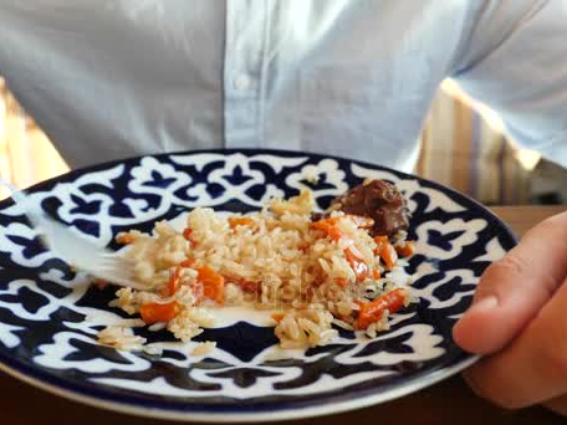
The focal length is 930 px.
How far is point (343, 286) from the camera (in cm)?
44.6
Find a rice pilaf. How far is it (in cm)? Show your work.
Pixel: (266, 272)
Opposite edges: (117, 292), (401, 267)
Span in the image = sqrt((401 - 117)^2 + (292 - 267)^2) = 285 px
Actual span ≈ 14.1 cm
Distance = focal length * actual span / span in the image = 930 * 14.1 / 285 = 46.0 cm
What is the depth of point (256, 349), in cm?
41.3
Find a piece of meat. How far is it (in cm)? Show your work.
Pixel: (376, 206)
Opposite edges: (342, 195), (407, 218)
Span in the image = sqrt((407 - 342)^2 + (218 - 195)^2) = 69 px
Actual span ≈ 3.7 cm
Distance = focal length * actual span / span in the image = 930 * 3.7 / 69 = 49.9 cm
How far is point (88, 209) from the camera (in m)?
0.522
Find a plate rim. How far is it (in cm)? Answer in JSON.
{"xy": [177, 408], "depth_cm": 33.2}
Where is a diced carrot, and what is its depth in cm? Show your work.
Pixel: (379, 307)
Opposite edges: (356, 323), (404, 292)
Span in the image = sqrt((404 - 356)^2 + (323 - 292)^2) = 57 px
Actual span ≈ 2.7 cm
Distance = focal length * actual span / span in the image = 930 * 2.7 / 57 = 44.1 cm
